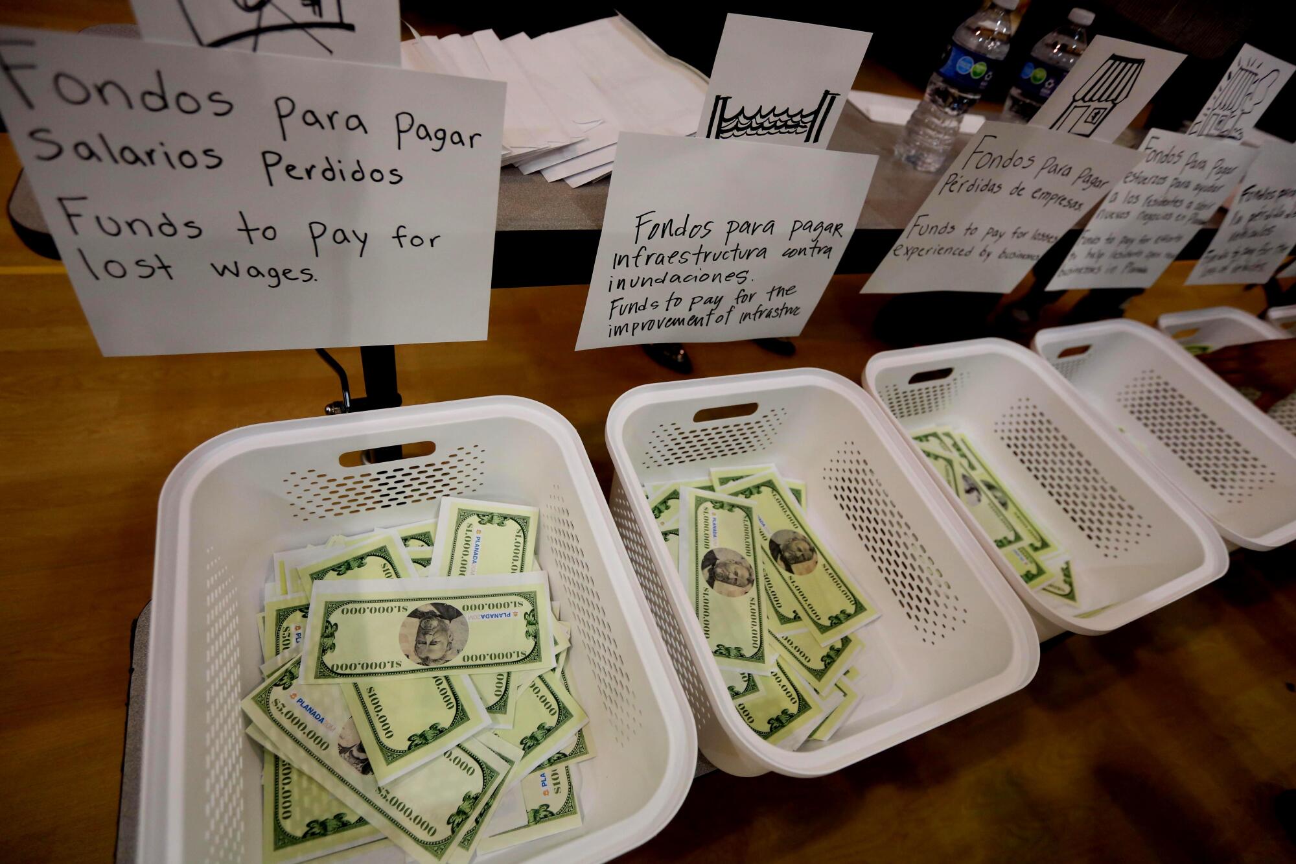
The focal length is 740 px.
What is the real-world size of the white paper @ <719, 239> at its longest?
~25.5 centimetres

Guess how far the stack of white papers @ <570, 91> is from the lens.
~71.5 centimetres

